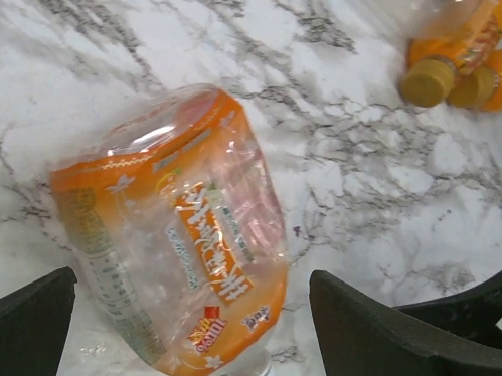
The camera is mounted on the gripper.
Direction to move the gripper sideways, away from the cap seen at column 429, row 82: left.
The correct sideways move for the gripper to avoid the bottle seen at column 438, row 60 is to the left.
